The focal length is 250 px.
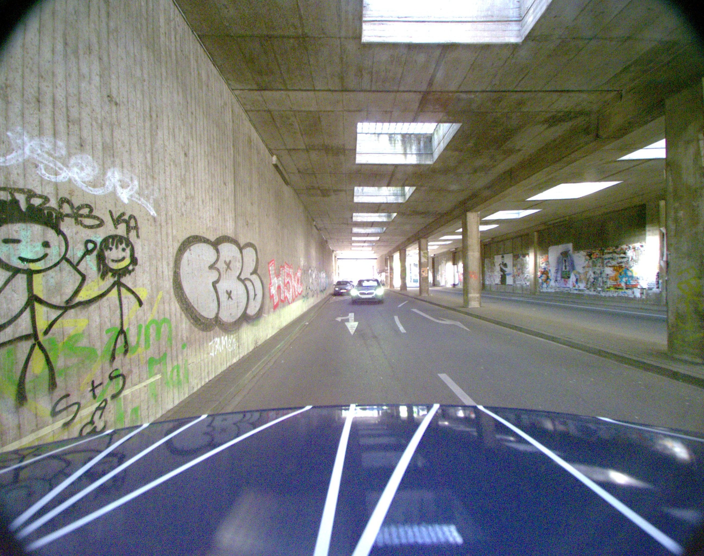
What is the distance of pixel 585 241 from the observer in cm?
1398

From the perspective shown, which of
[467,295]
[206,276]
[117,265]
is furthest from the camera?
[467,295]

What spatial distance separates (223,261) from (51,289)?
245 centimetres

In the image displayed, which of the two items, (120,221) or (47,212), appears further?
(120,221)

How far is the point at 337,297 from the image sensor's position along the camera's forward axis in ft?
69.4

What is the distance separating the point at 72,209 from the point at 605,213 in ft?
61.7

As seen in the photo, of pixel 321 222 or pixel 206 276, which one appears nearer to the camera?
pixel 206 276

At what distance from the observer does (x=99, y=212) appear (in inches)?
83.5

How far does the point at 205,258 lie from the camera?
3672 mm

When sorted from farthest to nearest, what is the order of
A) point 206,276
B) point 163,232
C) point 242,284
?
point 242,284, point 206,276, point 163,232

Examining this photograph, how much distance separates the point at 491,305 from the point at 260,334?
11.8m

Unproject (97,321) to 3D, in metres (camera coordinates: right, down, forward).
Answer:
(-2.15, 0.34, 2.07)

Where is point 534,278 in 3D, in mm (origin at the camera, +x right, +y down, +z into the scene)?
(12991, -170, 17782)

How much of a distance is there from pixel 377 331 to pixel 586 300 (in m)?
13.6

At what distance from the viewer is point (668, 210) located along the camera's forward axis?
381cm

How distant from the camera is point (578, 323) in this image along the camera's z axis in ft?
26.2

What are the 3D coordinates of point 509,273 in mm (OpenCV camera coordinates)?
(13209, -640, 20900)

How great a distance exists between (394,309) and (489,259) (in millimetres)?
16171

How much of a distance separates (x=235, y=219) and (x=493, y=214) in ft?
43.2

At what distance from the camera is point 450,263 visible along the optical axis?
33511 millimetres

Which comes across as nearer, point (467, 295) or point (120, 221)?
point (120, 221)

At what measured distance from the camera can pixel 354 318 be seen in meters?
10.3

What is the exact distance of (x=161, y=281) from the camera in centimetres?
278
